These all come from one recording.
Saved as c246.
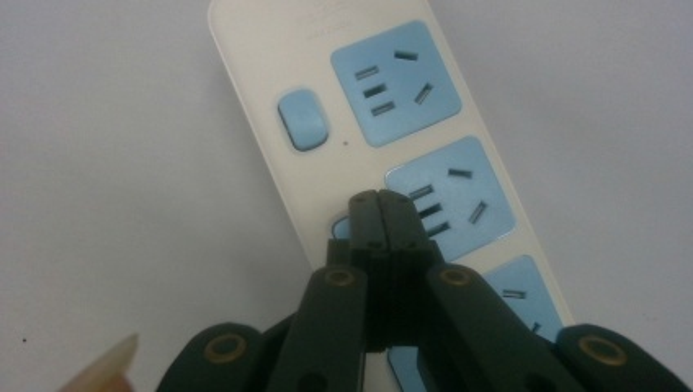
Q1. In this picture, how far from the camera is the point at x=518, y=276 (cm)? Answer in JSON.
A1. {"result_cm": 11.2}

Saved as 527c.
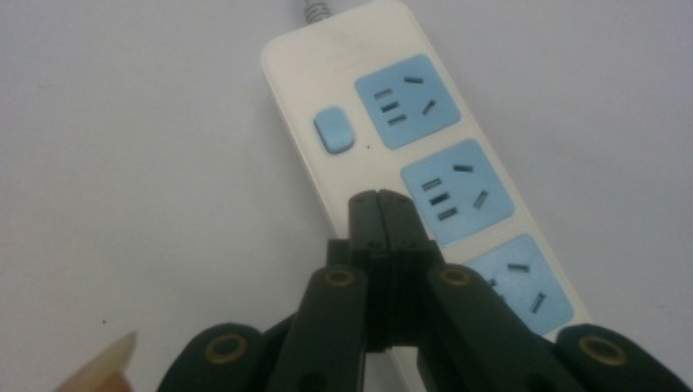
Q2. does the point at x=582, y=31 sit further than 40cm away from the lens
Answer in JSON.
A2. {"result": false}

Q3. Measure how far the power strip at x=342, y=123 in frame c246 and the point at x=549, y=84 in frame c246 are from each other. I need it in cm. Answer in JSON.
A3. {"result_cm": 10.0}

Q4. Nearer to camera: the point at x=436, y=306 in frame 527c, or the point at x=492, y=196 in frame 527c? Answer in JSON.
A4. {"result": "point at x=436, y=306 in frame 527c"}

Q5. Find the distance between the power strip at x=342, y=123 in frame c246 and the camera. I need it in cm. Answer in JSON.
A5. {"result_cm": 11.2}

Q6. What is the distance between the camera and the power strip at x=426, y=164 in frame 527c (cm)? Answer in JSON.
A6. {"result_cm": 13.8}

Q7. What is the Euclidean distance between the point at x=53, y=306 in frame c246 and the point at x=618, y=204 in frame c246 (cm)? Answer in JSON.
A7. {"result_cm": 22.6}

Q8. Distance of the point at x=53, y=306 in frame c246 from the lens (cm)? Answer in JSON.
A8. {"result_cm": 12.8}

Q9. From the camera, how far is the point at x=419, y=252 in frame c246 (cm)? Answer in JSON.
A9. {"result_cm": 7.5}

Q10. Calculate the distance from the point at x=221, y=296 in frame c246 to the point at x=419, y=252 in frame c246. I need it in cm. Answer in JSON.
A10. {"result_cm": 8.9}

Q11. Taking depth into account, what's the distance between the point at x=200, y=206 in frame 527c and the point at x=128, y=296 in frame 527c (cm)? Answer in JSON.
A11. {"result_cm": 4.9}

